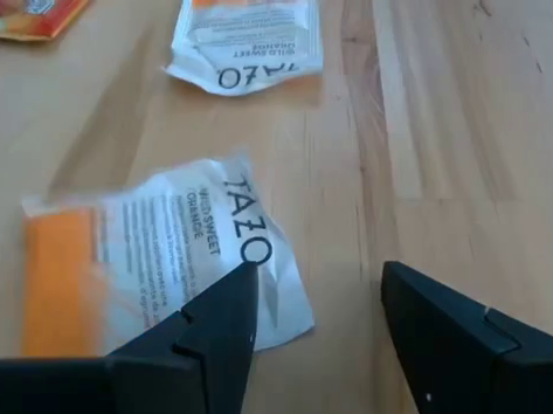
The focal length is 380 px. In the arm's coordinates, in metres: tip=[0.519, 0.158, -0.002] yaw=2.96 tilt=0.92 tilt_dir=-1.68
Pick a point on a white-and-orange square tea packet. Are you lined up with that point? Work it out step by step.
White-and-orange square tea packet: pixel (163, 263)
Where the gripper would land if lowered vertically: (328, 277)
Offset right in the picture ≈ -0.049 m
Offset up in the picture ≈ 0.004 m
Picture right, in the arm's axes = (cos(yaw), sin(yaw)) = (cos(2.96), sin(2.96)) = (-0.984, 0.181)
Picture up, in the arm's axes = (-sin(yaw), cos(yaw)) = (-0.181, -0.984)
Move = offset right · picture right + offset up · picture up = -0.049 · (-0.984, 0.181) + 0.004 · (-0.181, -0.984) = (0.047, -0.013) m
New position = tip + move = (0.519, 0.158) + (0.047, -0.013) = (0.566, 0.145) m
Length of the move = √(0.047² + (-0.013)²) = 0.049 m
Lined up (within 0.02 m)? 0.049 ≥ 0.02, so no
